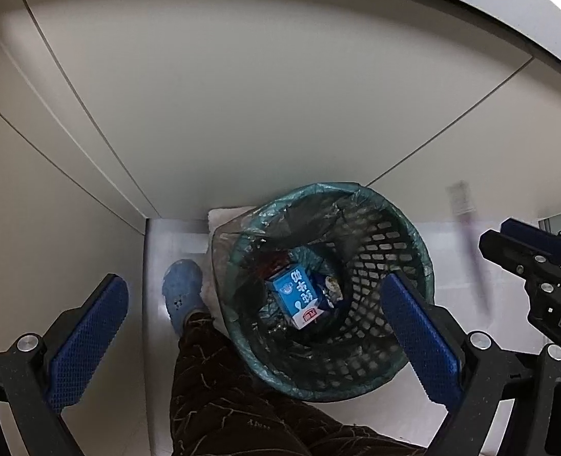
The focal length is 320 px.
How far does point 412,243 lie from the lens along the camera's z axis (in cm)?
40.5

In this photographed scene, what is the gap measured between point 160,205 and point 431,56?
56.2 centimetres

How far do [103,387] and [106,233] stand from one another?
280 millimetres

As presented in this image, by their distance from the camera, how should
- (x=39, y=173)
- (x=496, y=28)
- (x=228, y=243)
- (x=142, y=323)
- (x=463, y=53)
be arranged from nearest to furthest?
(x=496, y=28)
(x=463, y=53)
(x=39, y=173)
(x=228, y=243)
(x=142, y=323)

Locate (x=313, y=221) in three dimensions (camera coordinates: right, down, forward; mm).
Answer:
(44, -8, 422)

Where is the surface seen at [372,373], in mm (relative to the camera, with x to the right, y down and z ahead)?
(121, 191, 368)

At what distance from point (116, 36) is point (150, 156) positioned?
0.717 ft

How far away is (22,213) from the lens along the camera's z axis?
21.0 cm

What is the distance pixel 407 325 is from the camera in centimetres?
9.3

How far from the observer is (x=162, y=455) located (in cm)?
70.4

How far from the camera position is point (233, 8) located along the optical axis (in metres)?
0.154

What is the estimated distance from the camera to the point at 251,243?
14.08 inches

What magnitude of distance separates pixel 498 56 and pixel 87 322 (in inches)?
12.01

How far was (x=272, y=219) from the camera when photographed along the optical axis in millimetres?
370

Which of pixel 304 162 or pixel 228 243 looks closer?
pixel 228 243

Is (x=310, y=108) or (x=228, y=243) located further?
(x=228, y=243)

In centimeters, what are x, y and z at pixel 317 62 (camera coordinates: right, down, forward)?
(3.0, -12.1, 21.0)

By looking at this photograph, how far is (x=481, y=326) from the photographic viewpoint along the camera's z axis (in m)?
0.999

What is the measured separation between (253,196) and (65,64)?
1.340 feet

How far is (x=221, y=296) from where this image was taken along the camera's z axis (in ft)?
1.104

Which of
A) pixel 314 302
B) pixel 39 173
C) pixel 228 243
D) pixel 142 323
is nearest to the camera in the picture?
pixel 39 173

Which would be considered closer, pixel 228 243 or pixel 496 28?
pixel 496 28

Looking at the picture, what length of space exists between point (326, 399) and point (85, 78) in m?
0.416
